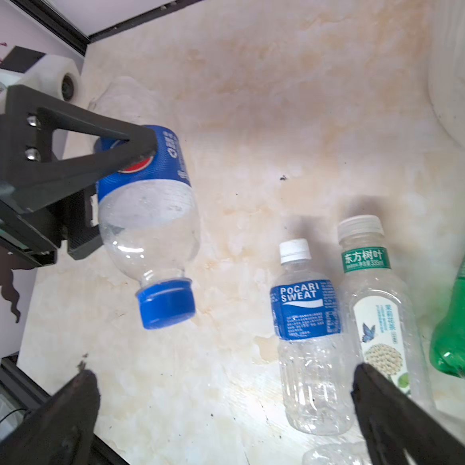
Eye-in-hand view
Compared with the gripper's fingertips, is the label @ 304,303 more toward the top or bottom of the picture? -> top
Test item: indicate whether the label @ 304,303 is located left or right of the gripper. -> right
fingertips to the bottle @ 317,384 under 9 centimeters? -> no
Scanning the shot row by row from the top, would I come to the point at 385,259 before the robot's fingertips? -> yes
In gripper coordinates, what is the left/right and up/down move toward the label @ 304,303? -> right by 7.5 centimeters / down by 8.1 centimeters
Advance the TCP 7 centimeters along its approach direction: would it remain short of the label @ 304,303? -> yes
